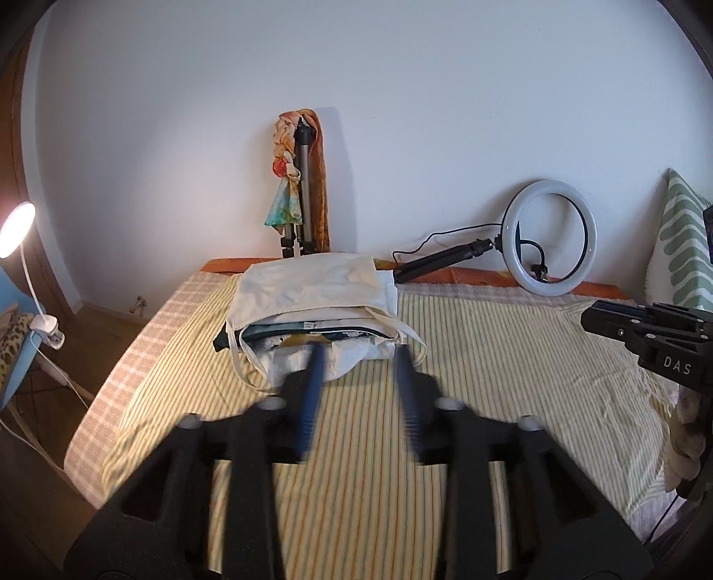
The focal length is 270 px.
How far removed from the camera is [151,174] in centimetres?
53.7

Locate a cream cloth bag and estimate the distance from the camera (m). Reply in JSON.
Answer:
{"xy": [312, 285], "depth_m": 0.426}

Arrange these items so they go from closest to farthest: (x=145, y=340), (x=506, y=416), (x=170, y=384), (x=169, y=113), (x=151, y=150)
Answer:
(x=506, y=416), (x=170, y=384), (x=145, y=340), (x=169, y=113), (x=151, y=150)

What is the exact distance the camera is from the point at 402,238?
581mm

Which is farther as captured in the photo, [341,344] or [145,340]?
[145,340]

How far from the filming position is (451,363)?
1.203 feet

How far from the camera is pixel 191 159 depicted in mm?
514

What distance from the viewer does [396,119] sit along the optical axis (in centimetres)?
44.2

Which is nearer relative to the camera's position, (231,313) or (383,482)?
(383,482)

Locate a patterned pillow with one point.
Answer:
(682,250)

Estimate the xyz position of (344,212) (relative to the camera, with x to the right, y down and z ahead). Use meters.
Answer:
(-0.028, -0.147, 0.561)

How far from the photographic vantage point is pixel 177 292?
0.532 m

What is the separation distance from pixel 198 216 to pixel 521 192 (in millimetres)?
748

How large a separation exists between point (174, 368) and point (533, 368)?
1.839 feet

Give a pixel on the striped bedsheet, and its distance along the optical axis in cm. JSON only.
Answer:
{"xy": [490, 357], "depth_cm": 37.2}

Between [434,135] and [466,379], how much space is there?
425 mm

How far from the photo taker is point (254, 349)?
34.6 centimetres

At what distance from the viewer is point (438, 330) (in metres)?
0.426

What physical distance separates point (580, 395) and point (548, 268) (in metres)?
0.373

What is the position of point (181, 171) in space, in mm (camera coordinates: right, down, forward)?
(-436, -271, 532)
